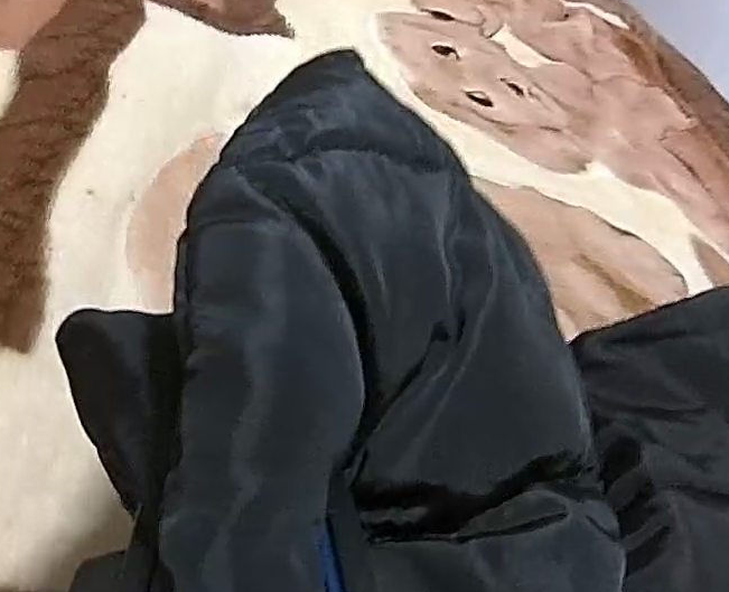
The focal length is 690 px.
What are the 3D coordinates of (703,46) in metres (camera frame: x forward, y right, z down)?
(1.833, 1.067, -0.751)

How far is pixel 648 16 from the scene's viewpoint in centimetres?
206.4

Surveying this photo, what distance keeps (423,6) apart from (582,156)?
265 millimetres

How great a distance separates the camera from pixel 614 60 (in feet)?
3.067

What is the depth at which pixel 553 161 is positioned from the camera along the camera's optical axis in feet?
1.975

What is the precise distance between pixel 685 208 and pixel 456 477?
658 millimetres

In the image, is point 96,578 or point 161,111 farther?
point 161,111

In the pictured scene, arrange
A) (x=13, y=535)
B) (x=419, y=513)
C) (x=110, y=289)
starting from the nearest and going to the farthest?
(x=419, y=513)
(x=13, y=535)
(x=110, y=289)

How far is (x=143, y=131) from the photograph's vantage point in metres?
0.379

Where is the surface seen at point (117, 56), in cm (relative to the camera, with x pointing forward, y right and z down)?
(41.6, -15.9, -16.1)

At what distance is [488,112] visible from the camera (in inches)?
24.33

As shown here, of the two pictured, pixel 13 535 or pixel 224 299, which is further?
pixel 13 535

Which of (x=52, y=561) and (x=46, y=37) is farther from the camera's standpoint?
(x=46, y=37)

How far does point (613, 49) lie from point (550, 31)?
0.521ft

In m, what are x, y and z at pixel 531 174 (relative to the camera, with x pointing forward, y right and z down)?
(0.566, 0.143, -0.102)

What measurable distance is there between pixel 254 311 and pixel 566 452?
0.080m

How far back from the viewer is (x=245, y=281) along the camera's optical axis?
0.114m

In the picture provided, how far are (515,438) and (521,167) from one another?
452 mm

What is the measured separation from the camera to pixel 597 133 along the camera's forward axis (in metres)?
0.709

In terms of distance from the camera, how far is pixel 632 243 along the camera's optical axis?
56.9 cm

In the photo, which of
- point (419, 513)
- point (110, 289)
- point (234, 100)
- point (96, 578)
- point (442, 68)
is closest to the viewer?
point (96, 578)

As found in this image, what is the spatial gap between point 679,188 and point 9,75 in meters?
0.676

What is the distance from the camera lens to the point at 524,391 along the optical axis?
15.4cm
